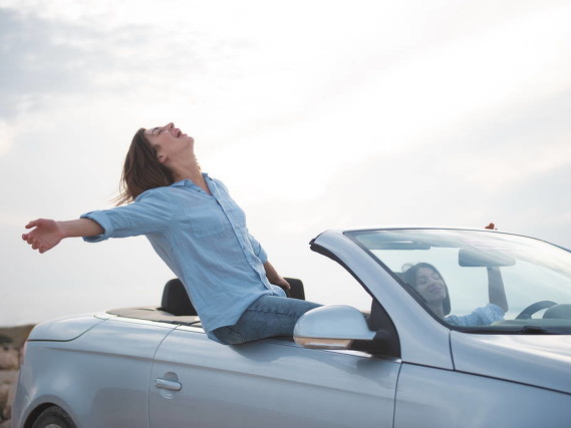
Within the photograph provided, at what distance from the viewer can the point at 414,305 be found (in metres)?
2.73

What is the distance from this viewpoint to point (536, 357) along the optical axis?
96.2 inches

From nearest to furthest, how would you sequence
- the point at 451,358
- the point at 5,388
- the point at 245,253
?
the point at 451,358 → the point at 245,253 → the point at 5,388

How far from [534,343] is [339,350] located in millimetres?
670

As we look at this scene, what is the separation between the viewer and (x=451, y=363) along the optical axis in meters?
2.55

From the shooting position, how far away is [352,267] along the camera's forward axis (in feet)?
9.62

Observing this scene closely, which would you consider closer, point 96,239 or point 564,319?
point 564,319

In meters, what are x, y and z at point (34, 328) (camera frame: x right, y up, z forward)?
(-1.35, -0.61, 4.33)

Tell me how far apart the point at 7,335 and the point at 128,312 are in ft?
27.4

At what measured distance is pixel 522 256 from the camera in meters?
3.25

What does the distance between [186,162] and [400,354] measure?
1.90m

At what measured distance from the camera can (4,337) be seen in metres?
11.6

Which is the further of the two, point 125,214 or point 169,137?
point 169,137

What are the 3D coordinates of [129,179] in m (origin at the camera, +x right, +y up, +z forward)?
(-0.80, 0.18, 4.16)

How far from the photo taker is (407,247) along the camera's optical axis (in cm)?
310

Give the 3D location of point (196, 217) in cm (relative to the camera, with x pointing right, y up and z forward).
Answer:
(-41, -1, 372)

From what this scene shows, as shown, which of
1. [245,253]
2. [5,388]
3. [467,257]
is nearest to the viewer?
[467,257]

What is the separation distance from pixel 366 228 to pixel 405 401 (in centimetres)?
87

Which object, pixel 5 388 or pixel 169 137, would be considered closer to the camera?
pixel 169 137

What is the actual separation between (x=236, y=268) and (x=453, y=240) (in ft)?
3.41

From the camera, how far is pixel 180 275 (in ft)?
12.4

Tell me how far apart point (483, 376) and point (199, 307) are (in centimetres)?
145

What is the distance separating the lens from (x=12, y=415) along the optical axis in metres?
4.25
